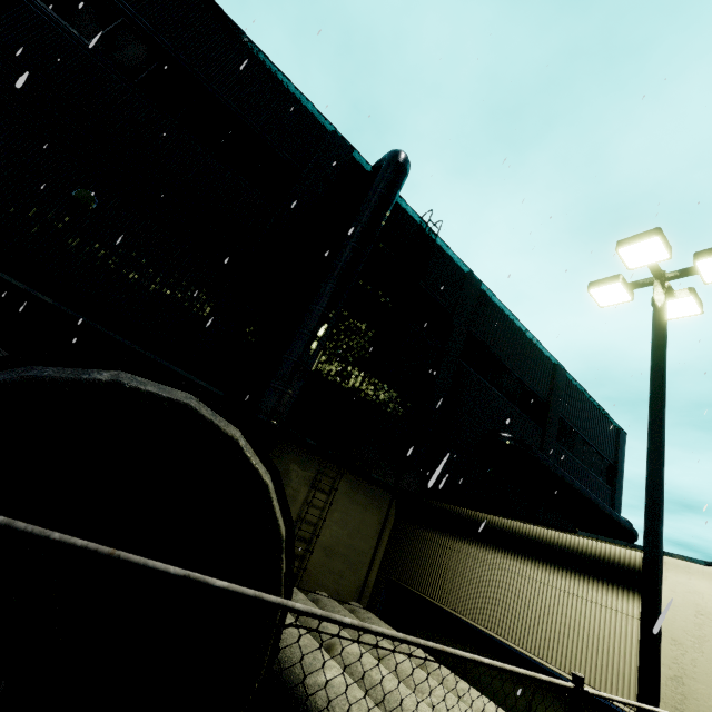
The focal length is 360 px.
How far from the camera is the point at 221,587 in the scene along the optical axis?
4.76 ft

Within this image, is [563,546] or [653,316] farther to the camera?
[563,546]

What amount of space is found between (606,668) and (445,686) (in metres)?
2.86

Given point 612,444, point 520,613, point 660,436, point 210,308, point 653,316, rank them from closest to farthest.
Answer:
point 660,436 → point 653,316 → point 520,613 → point 210,308 → point 612,444

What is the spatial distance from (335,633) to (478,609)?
420 centimetres

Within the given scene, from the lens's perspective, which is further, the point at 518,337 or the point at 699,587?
the point at 518,337

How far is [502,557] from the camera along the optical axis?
28.0ft

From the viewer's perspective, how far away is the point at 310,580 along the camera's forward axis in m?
10.1

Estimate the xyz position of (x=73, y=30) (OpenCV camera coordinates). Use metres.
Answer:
(-6.87, -7.93, 8.67)

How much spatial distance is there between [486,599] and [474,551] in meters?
1.06

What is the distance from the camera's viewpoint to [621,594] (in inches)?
259

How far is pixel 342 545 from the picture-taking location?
10766 mm

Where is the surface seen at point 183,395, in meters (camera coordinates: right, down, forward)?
(-0.83, 0.19, 1.71)

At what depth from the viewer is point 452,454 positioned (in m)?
14.0

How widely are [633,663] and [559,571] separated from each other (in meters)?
1.69

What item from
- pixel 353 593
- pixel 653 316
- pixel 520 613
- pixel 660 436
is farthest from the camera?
pixel 353 593

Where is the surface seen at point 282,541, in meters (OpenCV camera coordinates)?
(-0.38, 0.94, 1.81)

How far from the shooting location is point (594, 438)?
69.0 ft

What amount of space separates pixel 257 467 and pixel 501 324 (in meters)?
17.3

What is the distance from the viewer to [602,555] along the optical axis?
23.3ft

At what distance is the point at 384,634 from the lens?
72.6 inches

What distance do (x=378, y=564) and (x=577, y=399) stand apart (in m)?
15.8

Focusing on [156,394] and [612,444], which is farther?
[612,444]
